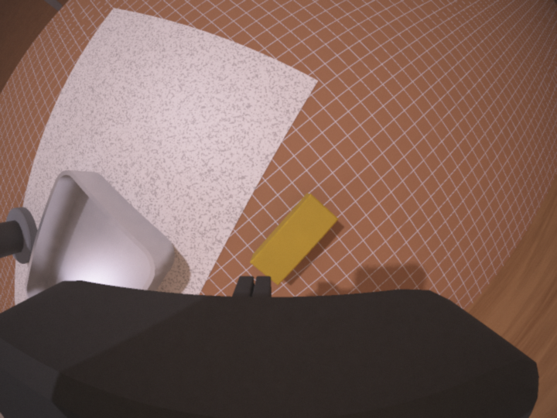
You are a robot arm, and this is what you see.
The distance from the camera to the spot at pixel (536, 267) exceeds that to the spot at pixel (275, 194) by 3.9cm.
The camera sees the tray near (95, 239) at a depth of 25.2cm.
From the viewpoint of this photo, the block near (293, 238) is 22.2cm away.
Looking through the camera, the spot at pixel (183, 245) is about 25.6cm away.
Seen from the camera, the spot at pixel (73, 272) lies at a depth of 25.6cm.
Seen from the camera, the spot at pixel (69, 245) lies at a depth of 25.2cm.
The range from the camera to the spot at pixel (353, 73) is 24.1cm.
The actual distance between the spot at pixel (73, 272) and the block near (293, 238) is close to 30.4cm.
